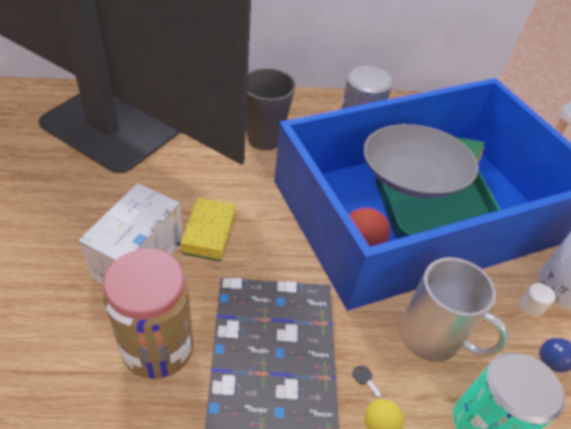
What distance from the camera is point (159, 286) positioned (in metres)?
0.512

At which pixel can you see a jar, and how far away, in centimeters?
(149, 312), 49.2 centimeters

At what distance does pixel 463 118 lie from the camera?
90.8cm

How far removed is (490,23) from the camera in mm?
1078

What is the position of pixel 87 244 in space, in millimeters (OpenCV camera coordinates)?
(-246, 37, 623)

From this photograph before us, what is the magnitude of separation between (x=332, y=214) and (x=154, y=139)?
378mm

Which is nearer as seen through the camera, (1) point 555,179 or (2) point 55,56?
(1) point 555,179

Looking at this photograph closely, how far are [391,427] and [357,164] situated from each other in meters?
0.454

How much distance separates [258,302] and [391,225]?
25.4cm

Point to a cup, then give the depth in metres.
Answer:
(268, 110), 0.820 metres

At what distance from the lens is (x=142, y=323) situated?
0.501m

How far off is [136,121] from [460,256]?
0.580 m

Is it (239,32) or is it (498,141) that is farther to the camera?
(498,141)

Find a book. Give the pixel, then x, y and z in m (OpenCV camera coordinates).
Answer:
(274, 368), at (-0.013, 0.184, 0.608)

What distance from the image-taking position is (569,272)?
690 millimetres

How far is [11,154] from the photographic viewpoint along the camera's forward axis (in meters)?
0.835

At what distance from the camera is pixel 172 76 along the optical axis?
724 mm

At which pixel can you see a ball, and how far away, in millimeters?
(559, 355), 635 millimeters

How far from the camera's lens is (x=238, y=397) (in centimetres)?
57.9

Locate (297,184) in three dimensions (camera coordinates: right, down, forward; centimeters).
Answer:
(1.7, -4.3, 74.9)
